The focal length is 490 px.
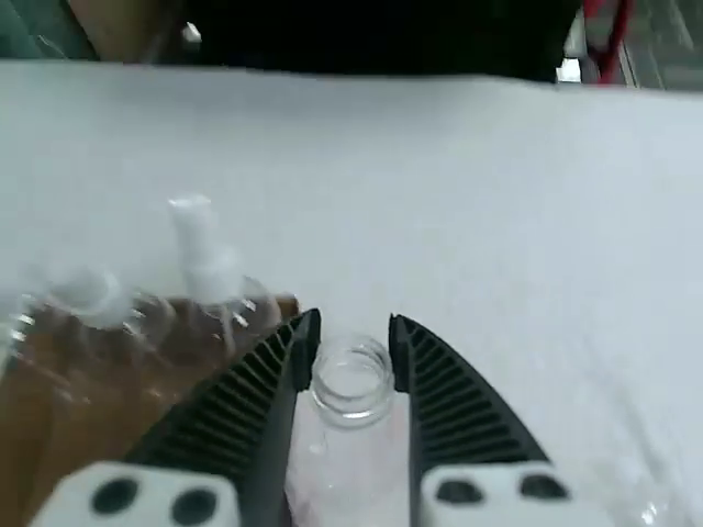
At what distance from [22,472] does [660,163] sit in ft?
1.475

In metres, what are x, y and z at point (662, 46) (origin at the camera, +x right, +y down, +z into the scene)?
(0.931, -0.675, 1.537)

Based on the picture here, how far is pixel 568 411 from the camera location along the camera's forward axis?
276mm

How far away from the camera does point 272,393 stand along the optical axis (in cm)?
10.5

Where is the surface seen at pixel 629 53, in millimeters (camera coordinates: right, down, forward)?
(822, -649, 1528)

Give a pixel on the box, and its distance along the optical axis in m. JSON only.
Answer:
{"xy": [66, 406], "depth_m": 0.265}

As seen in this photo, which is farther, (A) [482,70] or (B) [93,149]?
(A) [482,70]

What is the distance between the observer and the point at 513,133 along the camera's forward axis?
0.389 meters

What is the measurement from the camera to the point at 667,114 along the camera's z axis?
39.0 cm

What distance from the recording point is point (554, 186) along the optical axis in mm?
361

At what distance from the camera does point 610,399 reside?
0.280m

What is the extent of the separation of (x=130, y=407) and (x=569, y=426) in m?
0.238

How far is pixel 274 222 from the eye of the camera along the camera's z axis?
1.168ft

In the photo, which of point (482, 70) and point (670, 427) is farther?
point (482, 70)

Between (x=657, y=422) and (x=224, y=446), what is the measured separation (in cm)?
26.7

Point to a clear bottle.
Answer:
[352, 385]

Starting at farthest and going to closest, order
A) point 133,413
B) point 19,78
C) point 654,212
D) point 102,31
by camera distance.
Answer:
point 102,31 → point 19,78 → point 654,212 → point 133,413

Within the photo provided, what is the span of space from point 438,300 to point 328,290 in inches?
2.82

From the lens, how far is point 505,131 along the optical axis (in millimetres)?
391
